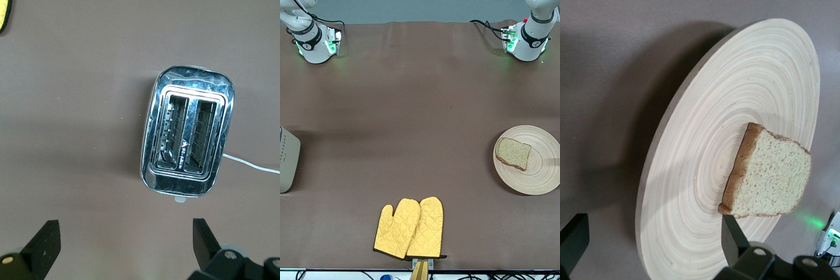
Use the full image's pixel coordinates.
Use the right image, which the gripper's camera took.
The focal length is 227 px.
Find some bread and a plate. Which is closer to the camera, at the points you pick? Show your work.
Bread: at (769, 178), depth ~ 29.3 cm
Plate: at (714, 175), depth ~ 26.0 cm
Comparison: 26.0 < 29.3
Closer: plate
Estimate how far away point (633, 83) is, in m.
0.17
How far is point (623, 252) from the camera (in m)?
0.22
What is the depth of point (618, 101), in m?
0.17
